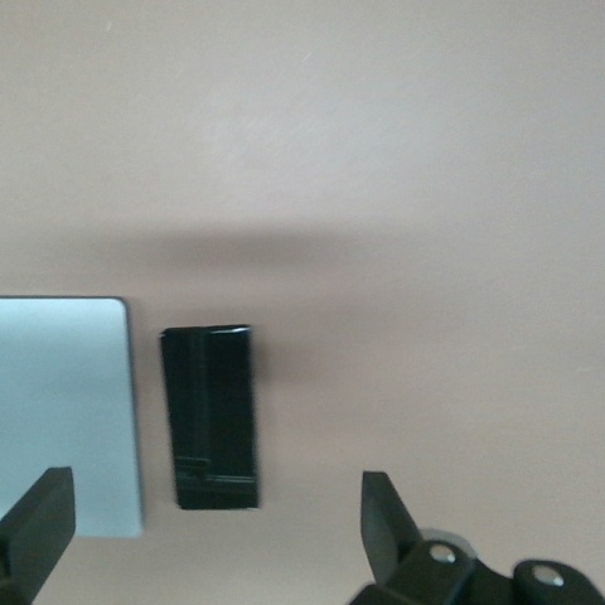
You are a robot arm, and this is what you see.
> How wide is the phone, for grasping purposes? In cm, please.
around 6.9 cm
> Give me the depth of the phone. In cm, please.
around 39.5 cm
